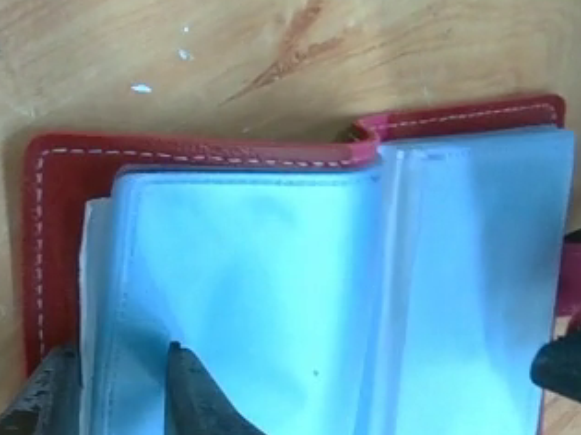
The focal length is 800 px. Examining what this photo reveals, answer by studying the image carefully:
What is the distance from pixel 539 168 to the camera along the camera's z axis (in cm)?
20.1

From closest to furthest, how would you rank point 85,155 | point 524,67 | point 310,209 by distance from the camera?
point 85,155
point 310,209
point 524,67

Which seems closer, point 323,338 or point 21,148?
point 21,148

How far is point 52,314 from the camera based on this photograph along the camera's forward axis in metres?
0.142

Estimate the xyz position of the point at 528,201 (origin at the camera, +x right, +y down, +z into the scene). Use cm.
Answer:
(5.4, -0.3, 20.0)

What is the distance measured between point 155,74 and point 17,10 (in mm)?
29

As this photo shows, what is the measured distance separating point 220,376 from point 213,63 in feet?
0.201

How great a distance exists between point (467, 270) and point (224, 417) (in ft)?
0.321

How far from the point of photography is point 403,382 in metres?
0.184

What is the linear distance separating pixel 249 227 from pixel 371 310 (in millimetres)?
38

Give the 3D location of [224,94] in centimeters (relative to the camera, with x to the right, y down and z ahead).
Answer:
(-1.4, -2.4, 16.0)

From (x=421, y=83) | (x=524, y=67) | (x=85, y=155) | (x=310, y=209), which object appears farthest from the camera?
(x=524, y=67)

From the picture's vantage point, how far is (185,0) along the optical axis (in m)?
0.150

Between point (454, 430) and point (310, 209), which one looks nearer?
point (310, 209)

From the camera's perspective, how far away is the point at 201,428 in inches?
3.98

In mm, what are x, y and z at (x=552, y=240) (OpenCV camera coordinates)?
(61, 6, 208)

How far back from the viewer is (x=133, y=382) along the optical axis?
5.71 inches

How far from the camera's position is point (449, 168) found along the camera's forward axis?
182 millimetres

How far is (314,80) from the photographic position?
0.567 feet

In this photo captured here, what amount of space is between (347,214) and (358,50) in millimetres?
38

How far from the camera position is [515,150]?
19.5cm
